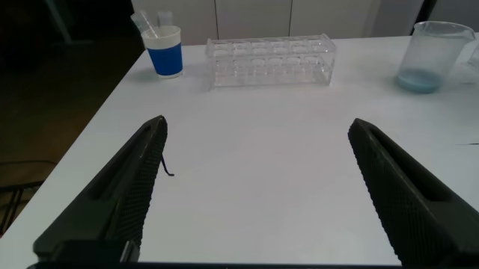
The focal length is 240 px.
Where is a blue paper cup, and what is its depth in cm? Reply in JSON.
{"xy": [163, 45], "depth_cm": 47.1}
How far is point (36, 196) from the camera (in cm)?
30.3
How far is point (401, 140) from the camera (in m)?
0.35
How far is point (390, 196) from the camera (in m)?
0.08
